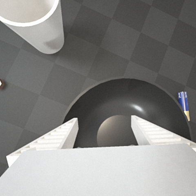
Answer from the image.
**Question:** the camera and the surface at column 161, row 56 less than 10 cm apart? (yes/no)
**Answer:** no

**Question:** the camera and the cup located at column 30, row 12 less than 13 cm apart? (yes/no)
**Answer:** no

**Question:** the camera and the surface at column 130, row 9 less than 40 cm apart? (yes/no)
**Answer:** yes

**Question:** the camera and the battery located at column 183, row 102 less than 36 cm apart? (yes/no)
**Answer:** yes

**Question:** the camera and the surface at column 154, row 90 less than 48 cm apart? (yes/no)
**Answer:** yes

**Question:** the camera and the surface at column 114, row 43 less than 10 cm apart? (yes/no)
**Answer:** no

